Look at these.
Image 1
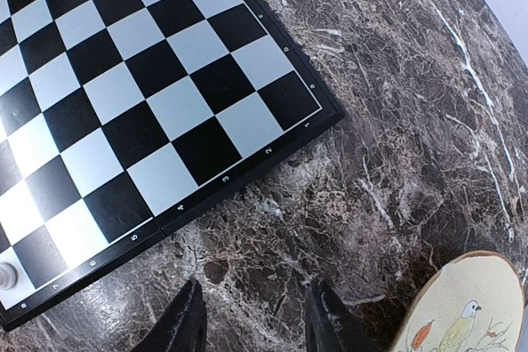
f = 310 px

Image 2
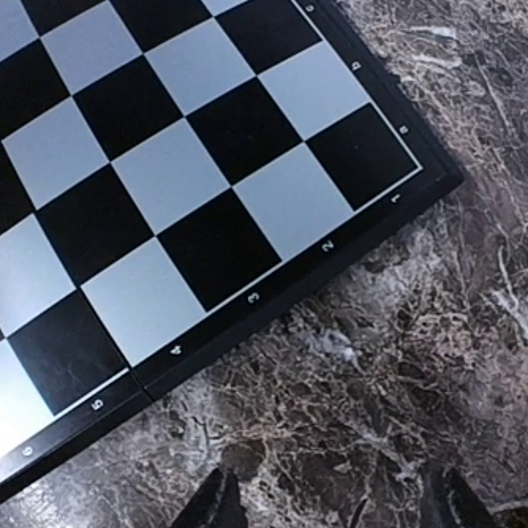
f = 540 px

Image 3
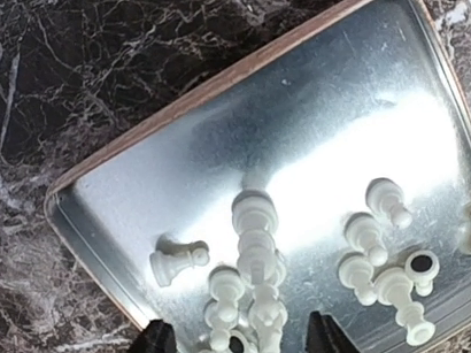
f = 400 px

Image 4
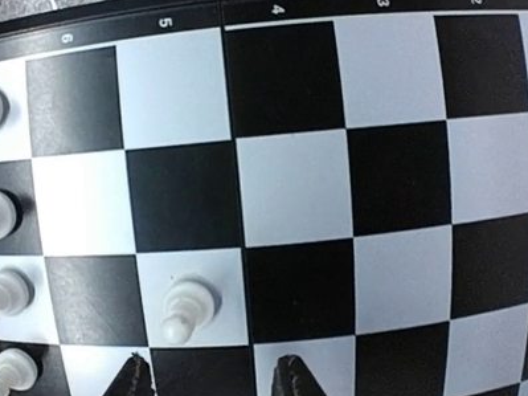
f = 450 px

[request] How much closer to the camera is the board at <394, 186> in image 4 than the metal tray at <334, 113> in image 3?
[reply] 2.3 centimeters
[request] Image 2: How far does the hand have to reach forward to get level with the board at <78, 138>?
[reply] 11.2 centimeters
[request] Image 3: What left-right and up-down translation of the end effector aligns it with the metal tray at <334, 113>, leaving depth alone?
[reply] 3.6 centimeters to the right, 3.1 centimeters up
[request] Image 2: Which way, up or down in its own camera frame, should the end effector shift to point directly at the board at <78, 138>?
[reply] up
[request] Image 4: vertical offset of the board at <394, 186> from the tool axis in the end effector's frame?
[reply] 2.3 centimeters up
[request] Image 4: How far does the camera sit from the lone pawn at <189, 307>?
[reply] 12.9 centimeters
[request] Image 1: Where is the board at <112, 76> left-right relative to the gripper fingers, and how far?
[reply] 9.2 centimeters to the left
